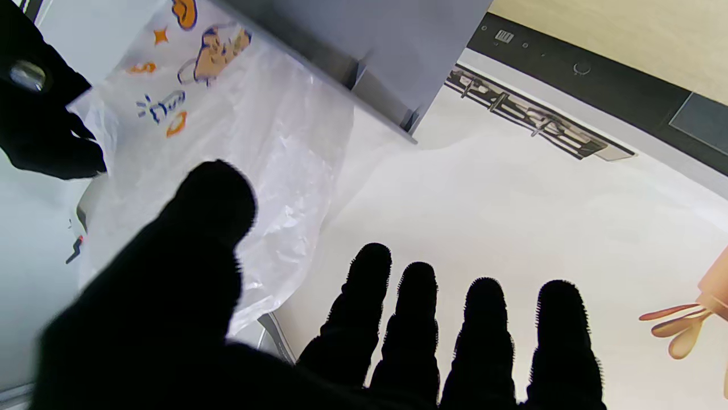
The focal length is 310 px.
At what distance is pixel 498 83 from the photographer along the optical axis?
0.525m

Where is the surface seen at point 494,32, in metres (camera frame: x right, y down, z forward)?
(0.219, -0.308, 0.546)

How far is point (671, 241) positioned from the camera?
407 mm

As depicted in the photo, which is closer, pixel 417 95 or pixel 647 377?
pixel 417 95

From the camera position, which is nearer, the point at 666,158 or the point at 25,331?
the point at 666,158

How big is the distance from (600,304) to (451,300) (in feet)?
0.649

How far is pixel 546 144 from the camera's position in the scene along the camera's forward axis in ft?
1.579

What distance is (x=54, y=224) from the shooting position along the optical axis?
1185 mm

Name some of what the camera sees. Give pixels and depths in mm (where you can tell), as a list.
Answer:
- bin [364, 46]: 191 mm
- bag [228, 142]

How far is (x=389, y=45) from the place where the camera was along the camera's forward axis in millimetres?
206

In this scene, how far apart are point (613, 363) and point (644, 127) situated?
33.0 cm

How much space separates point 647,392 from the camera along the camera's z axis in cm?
38.5

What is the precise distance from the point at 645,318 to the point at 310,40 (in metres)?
0.515

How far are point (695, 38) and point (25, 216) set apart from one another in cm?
179.7

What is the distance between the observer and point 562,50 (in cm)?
49.6

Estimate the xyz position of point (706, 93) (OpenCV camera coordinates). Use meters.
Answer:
(0.415, -0.140, 0.373)

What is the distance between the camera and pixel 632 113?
0.448 meters

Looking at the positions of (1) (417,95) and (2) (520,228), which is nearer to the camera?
(1) (417,95)
